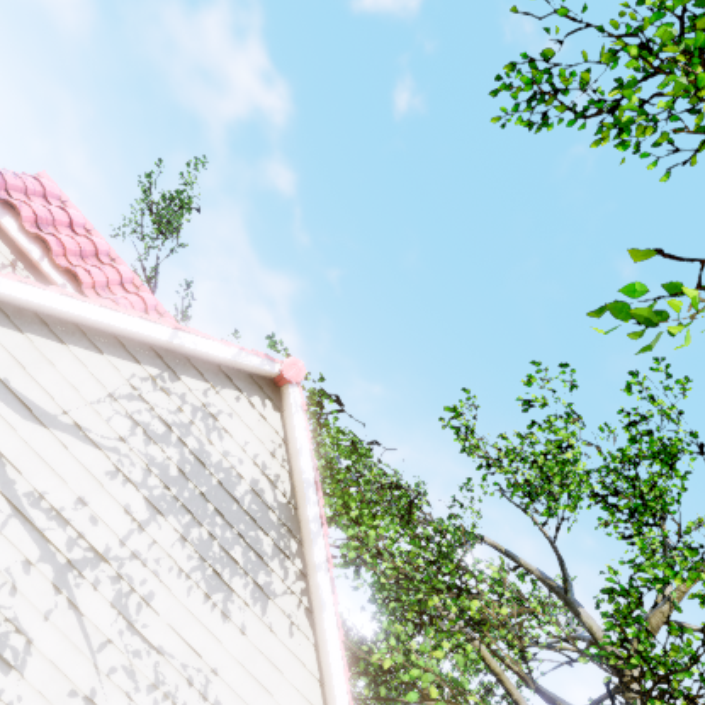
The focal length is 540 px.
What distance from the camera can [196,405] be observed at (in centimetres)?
641

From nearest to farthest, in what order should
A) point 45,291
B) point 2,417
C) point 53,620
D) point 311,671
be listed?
point 53,620, point 2,417, point 45,291, point 311,671

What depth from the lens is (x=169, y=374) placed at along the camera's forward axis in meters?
6.35

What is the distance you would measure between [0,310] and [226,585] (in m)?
3.95

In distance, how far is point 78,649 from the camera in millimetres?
4970

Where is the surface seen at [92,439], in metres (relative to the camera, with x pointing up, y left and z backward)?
(-0.96, 2.88, -5.65)

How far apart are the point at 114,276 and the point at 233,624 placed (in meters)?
4.78

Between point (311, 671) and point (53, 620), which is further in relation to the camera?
point (311, 671)

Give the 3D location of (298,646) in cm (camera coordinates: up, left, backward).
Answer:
(-355, 67, -615)

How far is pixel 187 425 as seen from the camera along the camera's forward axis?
628 centimetres

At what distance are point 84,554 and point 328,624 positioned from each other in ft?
9.58

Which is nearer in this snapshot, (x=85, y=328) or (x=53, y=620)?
(x=53, y=620)

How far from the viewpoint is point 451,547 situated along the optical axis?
14.1 metres

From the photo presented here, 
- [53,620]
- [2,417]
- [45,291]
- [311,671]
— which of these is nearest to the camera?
[53,620]

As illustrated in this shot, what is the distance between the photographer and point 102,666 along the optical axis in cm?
502

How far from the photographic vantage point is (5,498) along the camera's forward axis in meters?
5.06

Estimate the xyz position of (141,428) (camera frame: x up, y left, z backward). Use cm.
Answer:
(-90, 245, -598)

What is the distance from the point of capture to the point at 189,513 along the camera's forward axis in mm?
5966

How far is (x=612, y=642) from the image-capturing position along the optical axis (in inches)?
474

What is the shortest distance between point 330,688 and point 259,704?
87 cm

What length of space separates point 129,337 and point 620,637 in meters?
12.7

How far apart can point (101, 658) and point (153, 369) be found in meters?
3.18

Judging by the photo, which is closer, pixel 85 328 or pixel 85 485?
pixel 85 485
